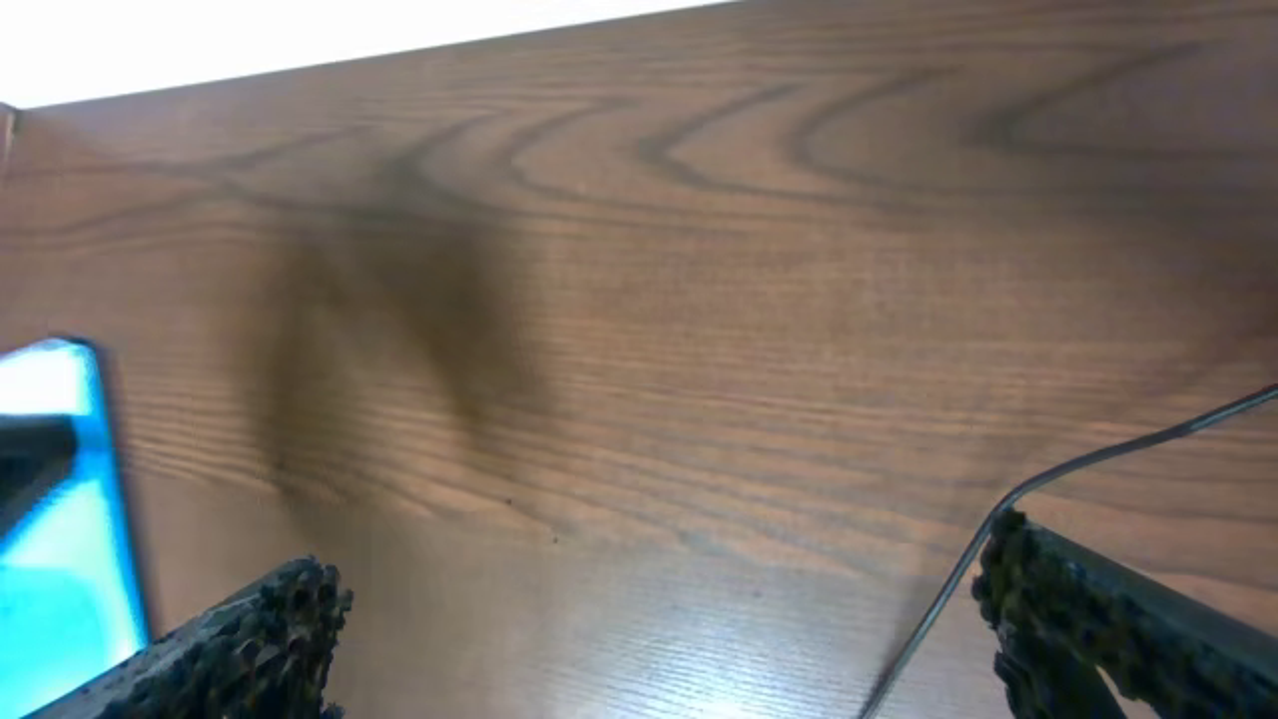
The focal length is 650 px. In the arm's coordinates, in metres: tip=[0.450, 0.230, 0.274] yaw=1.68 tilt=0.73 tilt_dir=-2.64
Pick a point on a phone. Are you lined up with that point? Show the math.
Phone: at (72, 612)
Where the gripper would land if it went straight down: (801, 536)
Offset right in the image ≈ -0.201 m
Offset up in the image ≈ -0.020 m
Image right, in the arm's axes = (cos(yaw), sin(yaw)) = (cos(1.68), sin(1.68)) = (-0.109, 0.994)
Image up, in the arm's axes = (-sin(yaw), cos(yaw)) = (-0.994, -0.109)
Move = offset right × image right + offset up × image up = -0.201 × (-0.109, 0.994) + (-0.020) × (-0.994, -0.109) = (0.042, -0.198) m
Target = tip + move = (0.450, 0.230) + (0.042, -0.198) = (0.492, 0.032) m
Distance to move = √(0.042² + (-0.198)²) = 0.202 m
Lined up (within 0.02 m)? 0.202 ≥ 0.02, so no
